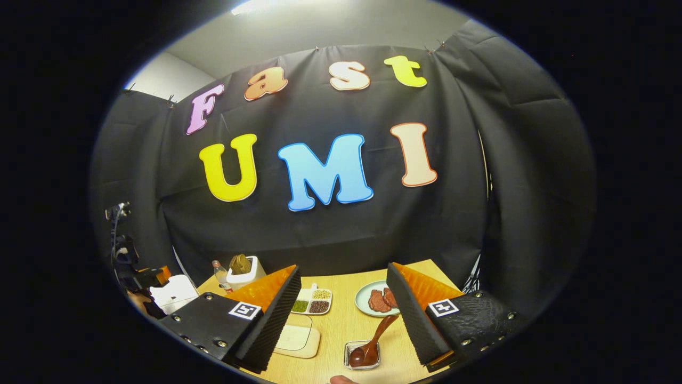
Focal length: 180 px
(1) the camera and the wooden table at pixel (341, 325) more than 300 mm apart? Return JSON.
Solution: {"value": true}
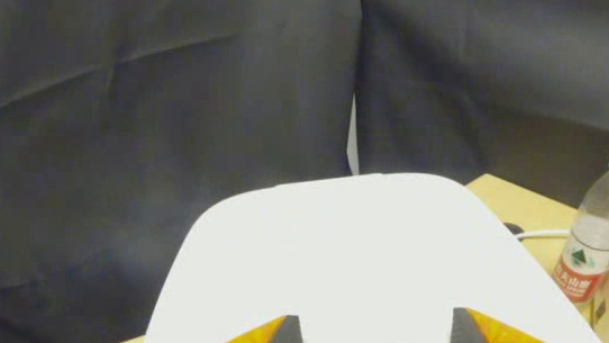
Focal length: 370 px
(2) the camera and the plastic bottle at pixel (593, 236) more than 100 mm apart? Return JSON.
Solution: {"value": true}
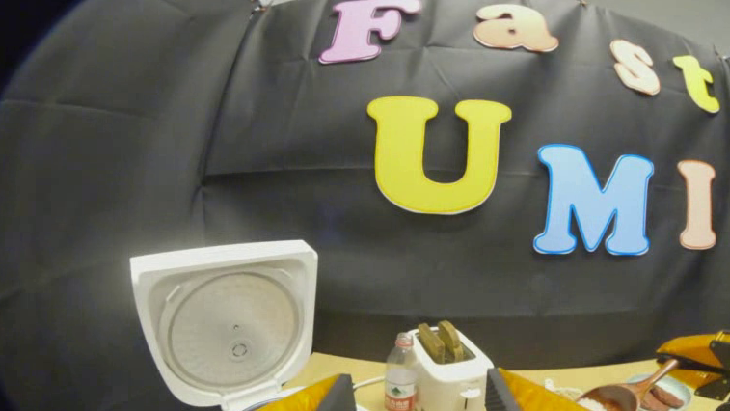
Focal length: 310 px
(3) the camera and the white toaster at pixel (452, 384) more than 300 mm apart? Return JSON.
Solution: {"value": true}
